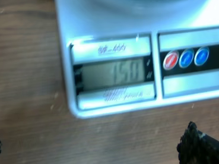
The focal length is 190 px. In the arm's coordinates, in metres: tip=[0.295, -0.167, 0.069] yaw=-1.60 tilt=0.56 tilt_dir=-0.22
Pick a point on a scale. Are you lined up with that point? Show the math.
Scale: pixel (141, 21)
Going straight down, the gripper lands at: (83, 117)
Offset right in the picture ≈ 0.047 m
Offset up in the picture ≈ 0.080 m
Picture right, in the arm's axes = (cos(yaw), sin(yaw)) = (cos(-1.60), sin(-1.60)) = (-0.029, -1.000)
Picture up, in the arm's axes = (-sin(yaw), cos(yaw)) = (1.000, -0.029)
Move = offset right × picture right + offset up × picture up = 0.047 × (-0.029, -1.000) + 0.080 × (1.000, -0.029) = (0.079, -0.049) m
Goal = tip + move = (0.295, -0.167) + (0.079, -0.049) = (0.374, -0.216) m
Distance to move = √(0.079² + (-0.049)²) = 0.093 m
Lined up (within 0.02 m)? 0.093 ≥ 0.02, so no
